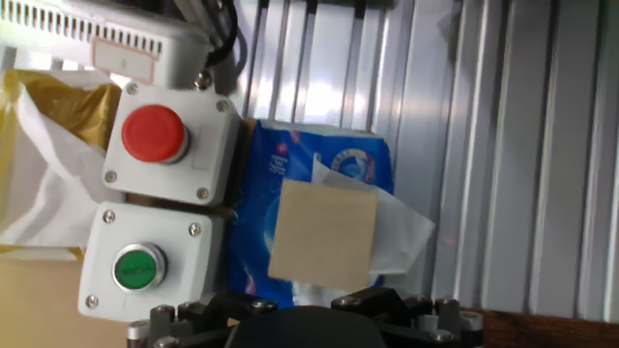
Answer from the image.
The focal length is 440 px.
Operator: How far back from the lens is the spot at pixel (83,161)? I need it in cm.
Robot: 28.3 cm
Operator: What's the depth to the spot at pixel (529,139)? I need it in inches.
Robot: 13.9 in
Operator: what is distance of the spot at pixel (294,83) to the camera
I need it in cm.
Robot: 35.8 cm
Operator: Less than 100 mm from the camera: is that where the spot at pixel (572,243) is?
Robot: nope
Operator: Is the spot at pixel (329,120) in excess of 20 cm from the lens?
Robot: yep
